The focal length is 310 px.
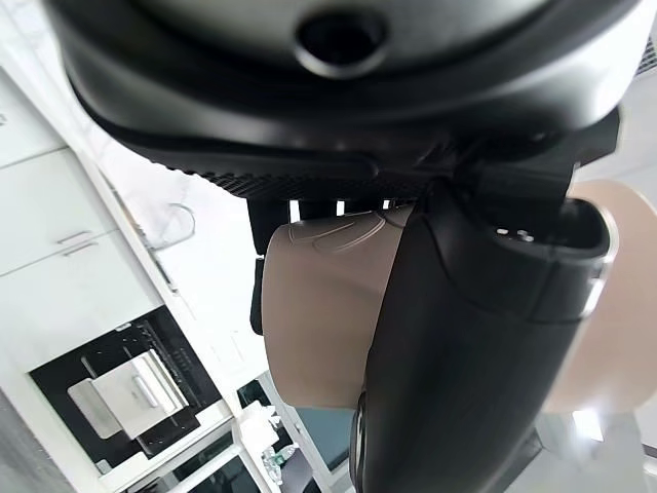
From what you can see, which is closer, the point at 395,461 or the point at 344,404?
the point at 395,461

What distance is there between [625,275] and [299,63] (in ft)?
0.32

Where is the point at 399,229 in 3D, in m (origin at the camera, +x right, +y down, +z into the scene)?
(0.017, -0.009, 0.092)

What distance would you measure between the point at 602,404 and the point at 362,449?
0.230 feet

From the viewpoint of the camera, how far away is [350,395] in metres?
0.10

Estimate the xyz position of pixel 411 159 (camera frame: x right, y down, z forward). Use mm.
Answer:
(13, -19, 60)

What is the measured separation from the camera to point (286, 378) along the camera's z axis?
100 millimetres

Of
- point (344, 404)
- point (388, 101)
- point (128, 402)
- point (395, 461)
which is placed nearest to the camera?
point (388, 101)

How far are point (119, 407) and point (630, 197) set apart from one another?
165.1cm

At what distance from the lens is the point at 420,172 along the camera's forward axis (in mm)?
65

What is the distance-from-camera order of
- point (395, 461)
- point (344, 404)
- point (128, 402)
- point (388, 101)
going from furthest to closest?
point (128, 402)
point (344, 404)
point (395, 461)
point (388, 101)

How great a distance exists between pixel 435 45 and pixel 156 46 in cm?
4.0

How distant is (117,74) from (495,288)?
70mm

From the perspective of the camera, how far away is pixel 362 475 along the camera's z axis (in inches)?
3.67

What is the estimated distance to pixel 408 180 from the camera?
0.07 metres

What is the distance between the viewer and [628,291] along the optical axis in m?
0.09

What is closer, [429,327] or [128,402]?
[429,327]

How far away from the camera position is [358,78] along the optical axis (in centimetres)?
4.8

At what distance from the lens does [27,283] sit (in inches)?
51.74

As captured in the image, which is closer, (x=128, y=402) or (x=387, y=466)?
(x=387, y=466)

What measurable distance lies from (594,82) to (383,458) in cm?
9.2

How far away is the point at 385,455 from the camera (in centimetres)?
8.2

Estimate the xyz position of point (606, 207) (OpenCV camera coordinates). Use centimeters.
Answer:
(7.8, -1.5, 9.2)
